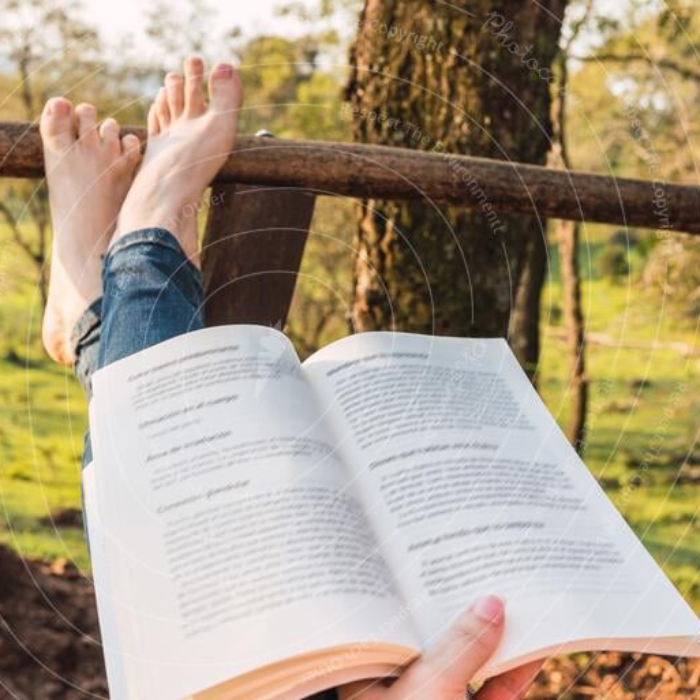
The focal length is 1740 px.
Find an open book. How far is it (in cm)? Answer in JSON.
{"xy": [340, 523], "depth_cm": 81.2}
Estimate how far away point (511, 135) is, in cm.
118.3
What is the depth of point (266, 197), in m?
0.967
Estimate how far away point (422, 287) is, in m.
1.201
